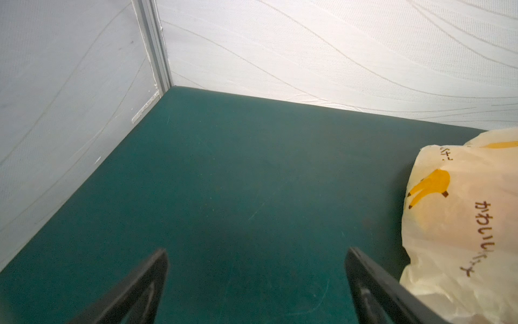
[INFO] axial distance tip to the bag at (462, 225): 6.3 centimeters
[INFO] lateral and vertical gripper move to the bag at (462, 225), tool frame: 19.4 centimeters to the right, then 4.2 centimeters down
